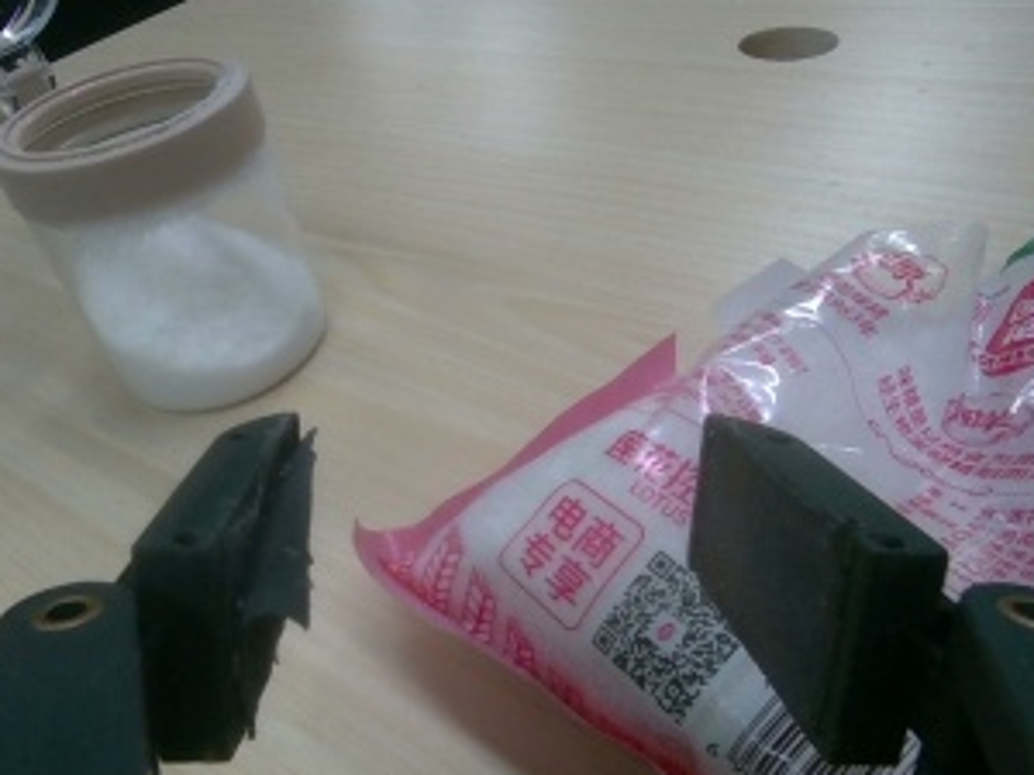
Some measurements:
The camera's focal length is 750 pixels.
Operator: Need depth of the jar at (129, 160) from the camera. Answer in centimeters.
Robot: 19.2 cm
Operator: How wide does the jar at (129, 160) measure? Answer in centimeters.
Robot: 7.1 cm
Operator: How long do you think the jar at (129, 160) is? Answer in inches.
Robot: 4.4 in
